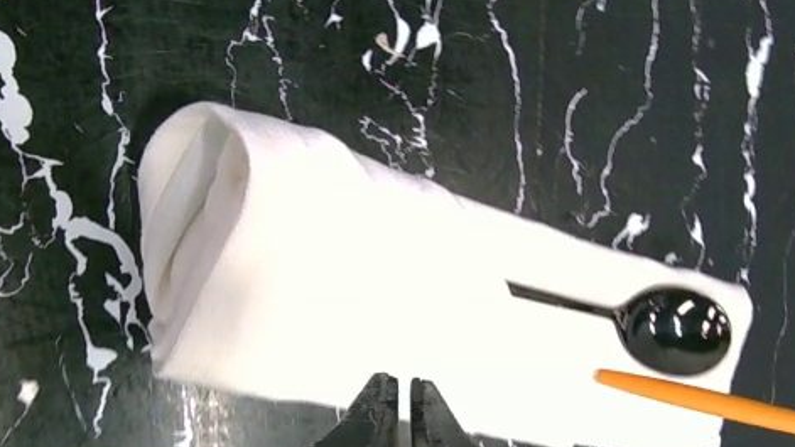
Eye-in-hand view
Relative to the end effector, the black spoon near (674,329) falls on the right.
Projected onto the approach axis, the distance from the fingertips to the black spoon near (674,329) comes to 9.1 cm.
